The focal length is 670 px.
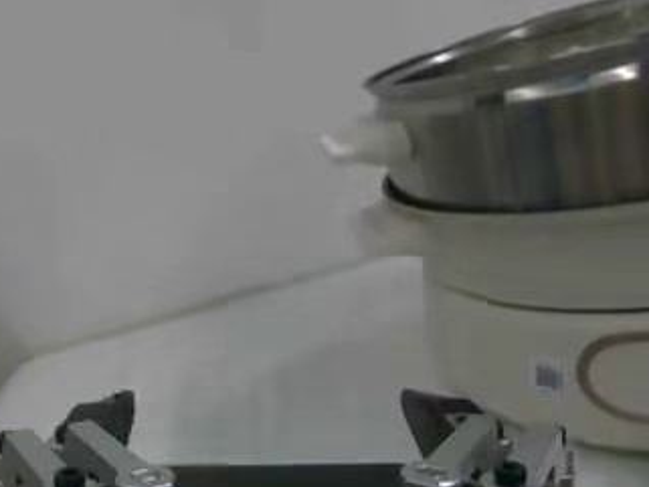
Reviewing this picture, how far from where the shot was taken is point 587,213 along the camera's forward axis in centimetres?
32.9

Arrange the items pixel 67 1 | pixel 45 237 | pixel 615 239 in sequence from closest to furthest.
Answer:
pixel 615 239 < pixel 67 1 < pixel 45 237

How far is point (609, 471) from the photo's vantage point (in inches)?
14.69

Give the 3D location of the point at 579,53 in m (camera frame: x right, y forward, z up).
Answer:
(0.111, 0.314, 0.084)

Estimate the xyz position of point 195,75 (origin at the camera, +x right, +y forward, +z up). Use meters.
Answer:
(-0.139, 0.699, 0.178)

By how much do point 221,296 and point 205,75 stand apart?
250 millimetres

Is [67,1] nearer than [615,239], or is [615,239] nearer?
[615,239]

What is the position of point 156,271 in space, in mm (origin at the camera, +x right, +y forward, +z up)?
(-194, 751, -33)

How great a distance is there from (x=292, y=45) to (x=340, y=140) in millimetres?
321

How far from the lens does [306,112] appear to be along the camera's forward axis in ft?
2.389

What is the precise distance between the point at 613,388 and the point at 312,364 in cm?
26.3

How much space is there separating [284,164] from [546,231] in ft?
1.409

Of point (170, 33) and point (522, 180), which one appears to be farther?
point (170, 33)

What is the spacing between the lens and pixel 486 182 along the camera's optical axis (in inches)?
14.15

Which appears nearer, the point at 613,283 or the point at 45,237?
the point at 613,283

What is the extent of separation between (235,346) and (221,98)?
0.265 meters

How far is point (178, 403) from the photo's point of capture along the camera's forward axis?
1.823ft

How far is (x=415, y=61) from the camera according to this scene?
0.527m

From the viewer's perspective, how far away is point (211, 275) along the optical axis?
30.02 inches

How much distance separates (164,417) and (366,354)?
176 millimetres

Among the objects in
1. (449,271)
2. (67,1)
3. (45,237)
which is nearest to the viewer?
(449,271)

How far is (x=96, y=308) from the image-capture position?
2.466 feet

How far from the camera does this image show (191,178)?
2.388 feet
